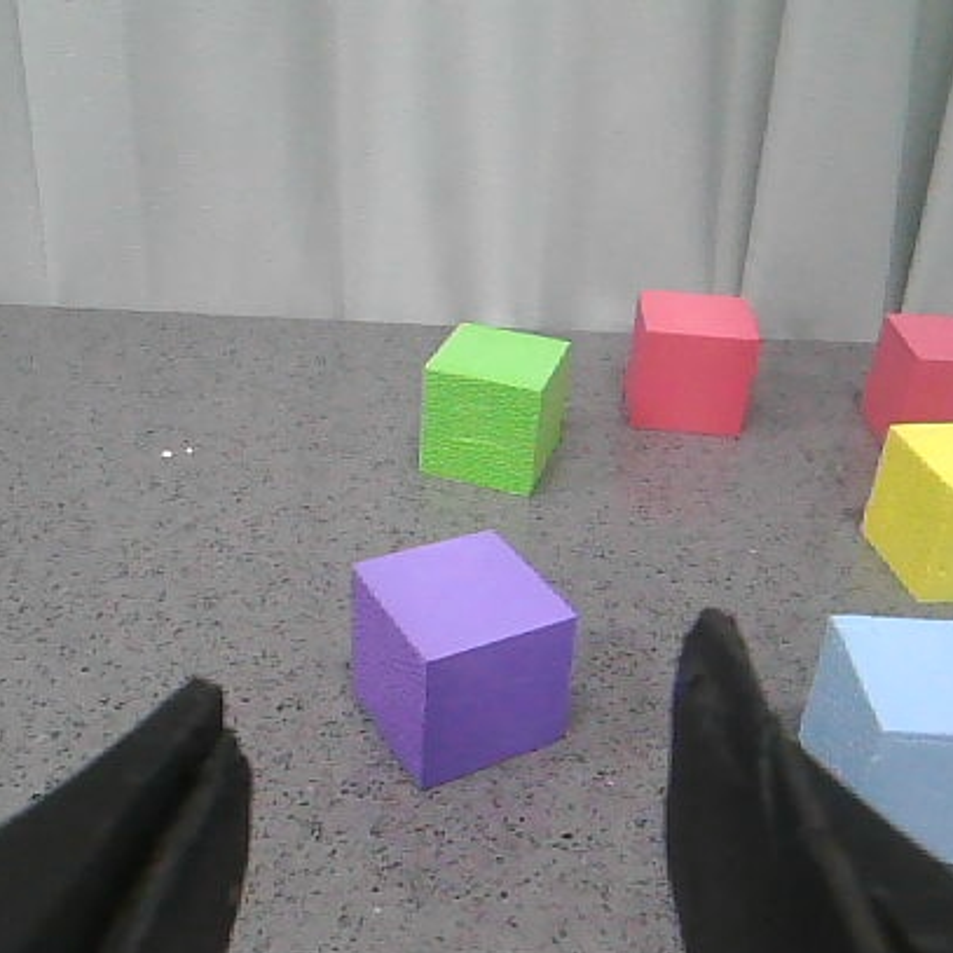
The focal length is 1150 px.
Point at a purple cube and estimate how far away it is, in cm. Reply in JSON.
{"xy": [460, 654], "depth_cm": 37.7}
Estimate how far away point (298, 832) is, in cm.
38.5
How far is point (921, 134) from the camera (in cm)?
70.6
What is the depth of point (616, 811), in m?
0.401
